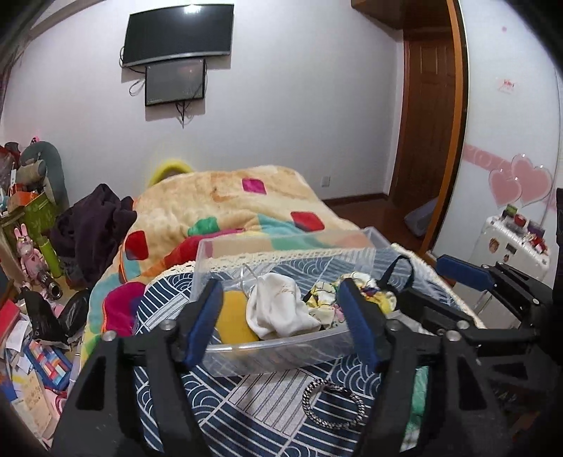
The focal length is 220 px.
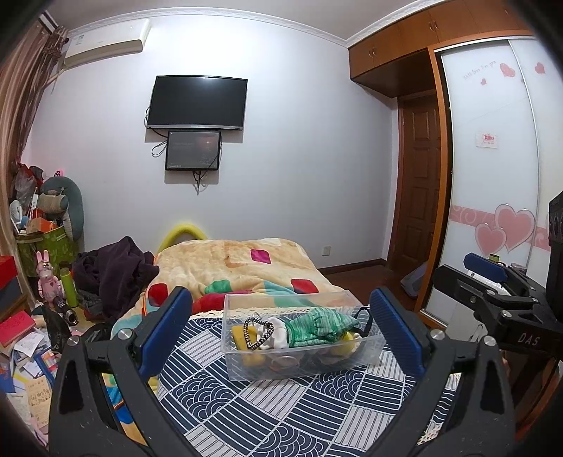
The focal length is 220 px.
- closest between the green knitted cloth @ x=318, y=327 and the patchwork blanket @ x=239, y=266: the green knitted cloth
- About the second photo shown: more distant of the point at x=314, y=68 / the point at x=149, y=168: the point at x=314, y=68
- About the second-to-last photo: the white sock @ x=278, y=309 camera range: 164 millimetres
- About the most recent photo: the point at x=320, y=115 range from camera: 1733 millimetres
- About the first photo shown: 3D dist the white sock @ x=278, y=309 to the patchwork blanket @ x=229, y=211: 483 millimetres
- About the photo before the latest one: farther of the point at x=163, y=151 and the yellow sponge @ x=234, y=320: the point at x=163, y=151
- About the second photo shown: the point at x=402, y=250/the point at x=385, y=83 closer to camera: the point at x=385, y=83
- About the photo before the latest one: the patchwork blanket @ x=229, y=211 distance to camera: 610 millimetres
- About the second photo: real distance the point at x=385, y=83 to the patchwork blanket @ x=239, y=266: 2216 millimetres
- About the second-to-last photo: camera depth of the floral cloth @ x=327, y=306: 211 millimetres
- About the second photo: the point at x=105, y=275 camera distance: 579 millimetres
